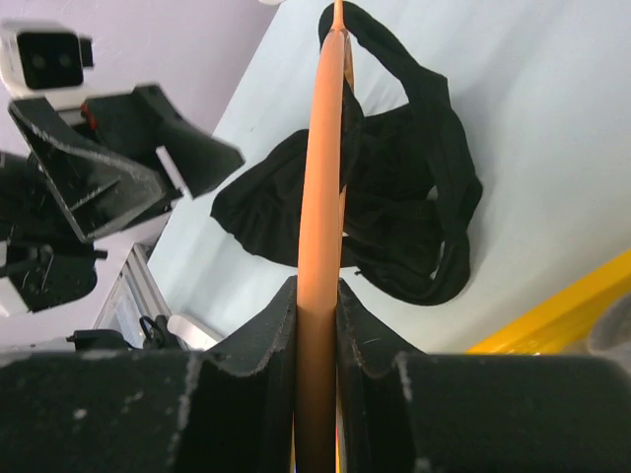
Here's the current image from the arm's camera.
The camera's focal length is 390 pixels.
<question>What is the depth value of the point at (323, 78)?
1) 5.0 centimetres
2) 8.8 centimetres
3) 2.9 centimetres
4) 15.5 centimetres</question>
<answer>4</answer>
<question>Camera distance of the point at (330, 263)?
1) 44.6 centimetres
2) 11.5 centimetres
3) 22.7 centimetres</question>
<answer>2</answer>
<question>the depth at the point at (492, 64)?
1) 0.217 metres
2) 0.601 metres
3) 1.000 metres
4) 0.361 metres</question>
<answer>4</answer>
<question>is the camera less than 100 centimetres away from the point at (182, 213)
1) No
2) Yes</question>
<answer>2</answer>
